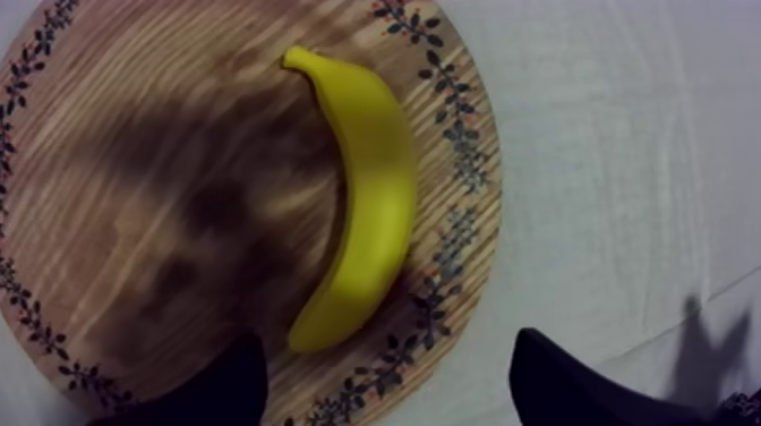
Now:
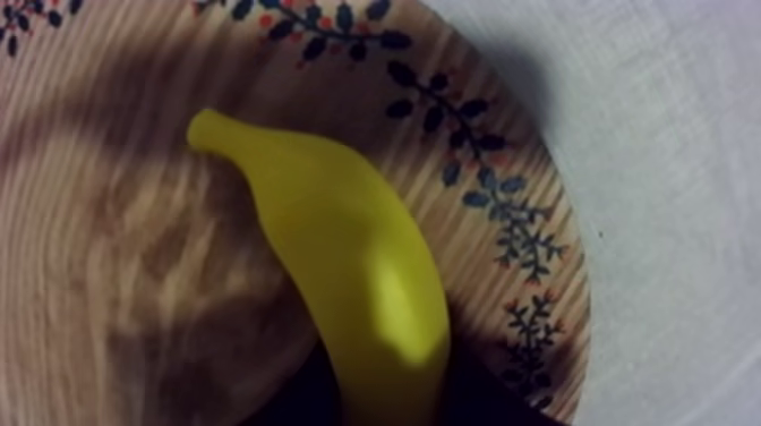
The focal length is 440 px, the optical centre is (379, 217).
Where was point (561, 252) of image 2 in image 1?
[488, 183]
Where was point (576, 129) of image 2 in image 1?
[514, 126]
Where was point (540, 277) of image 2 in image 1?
[473, 194]
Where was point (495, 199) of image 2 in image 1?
[459, 139]
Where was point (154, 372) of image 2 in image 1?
[197, 183]
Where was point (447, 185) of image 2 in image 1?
[437, 122]
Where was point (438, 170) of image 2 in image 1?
[434, 112]
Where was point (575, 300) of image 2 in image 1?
[491, 219]
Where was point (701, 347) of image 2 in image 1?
[574, 315]
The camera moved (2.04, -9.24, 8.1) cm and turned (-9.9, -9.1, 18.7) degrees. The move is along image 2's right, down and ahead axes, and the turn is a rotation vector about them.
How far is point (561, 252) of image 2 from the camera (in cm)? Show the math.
In image 1: (488, 183)
Lens distortion: too large to triangulate
Estimated depth ≈ 13.5 cm
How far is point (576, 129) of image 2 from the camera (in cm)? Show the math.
In image 1: (514, 126)
Lens distortion: too large to triangulate
Estimated depth ≈ 13.7 cm
